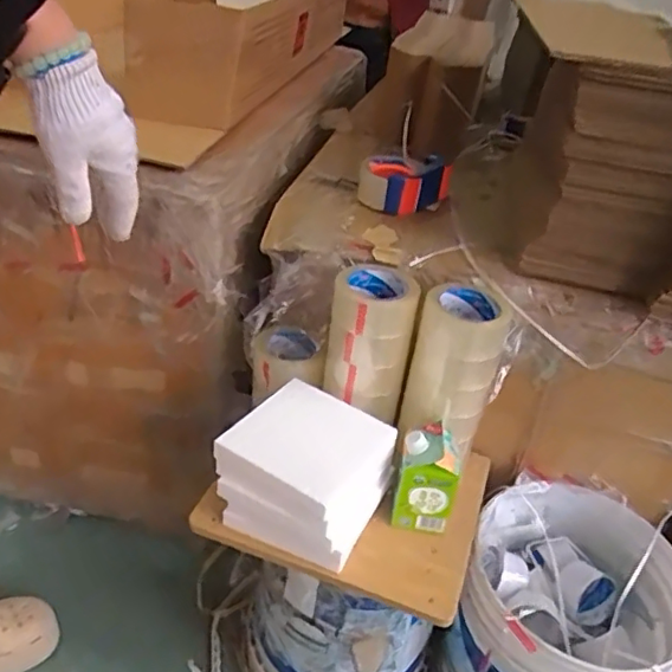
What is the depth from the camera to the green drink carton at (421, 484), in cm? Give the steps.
Edge pixels: (439, 422), (418, 530)
True span across the view: about 14.4 cm
Apparent span = sqrt((439 - 418)^2 + (530 - 422)^2) = 110 px
Focal length: about 670 px
Depth = focal length * true span / apparent span = 670 * 14.4 / 110 = 87.7 cm
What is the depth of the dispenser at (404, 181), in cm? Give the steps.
Edge pixels: (357, 184), (448, 187)
True span across the view: about 13.7 cm
Apparent span = sqrt((448 - 357)^2 + (187 - 184)^2) = 91 px
Depth = focal length * true span / apparent span = 670 * 13.7 / 91 = 100.9 cm
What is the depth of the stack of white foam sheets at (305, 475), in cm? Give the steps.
Edge pixels: (216, 438), (372, 516)
True span across the view: about 22.3 cm
Apparent span = sqrt((372 - 216)^2 + (516 - 438)^2) = 174 px
Depth = focal length * true span / apparent span = 670 * 22.3 / 174 = 85.9 cm
